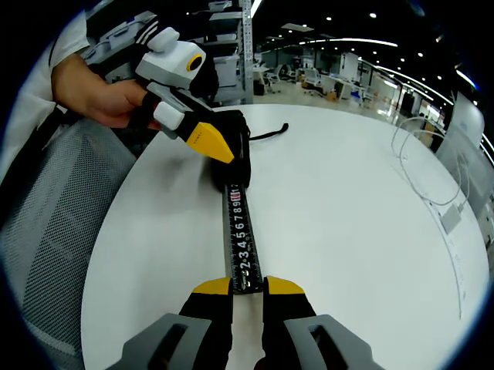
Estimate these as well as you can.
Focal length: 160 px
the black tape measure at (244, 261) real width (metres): 0.022
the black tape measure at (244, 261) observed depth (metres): 0.118
